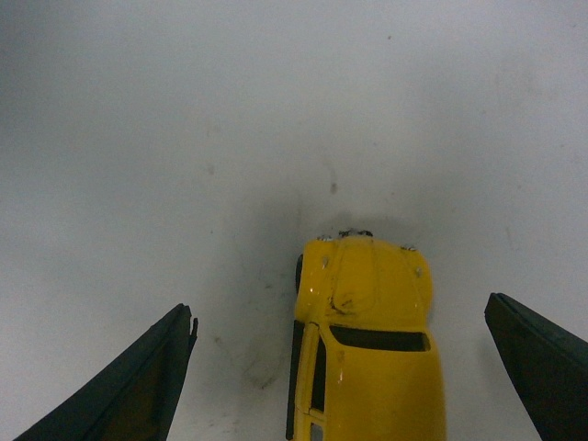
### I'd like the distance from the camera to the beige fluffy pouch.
not in frame

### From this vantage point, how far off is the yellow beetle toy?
about 91 mm

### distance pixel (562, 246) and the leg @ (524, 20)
not in frame

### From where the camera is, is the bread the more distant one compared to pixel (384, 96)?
not in frame

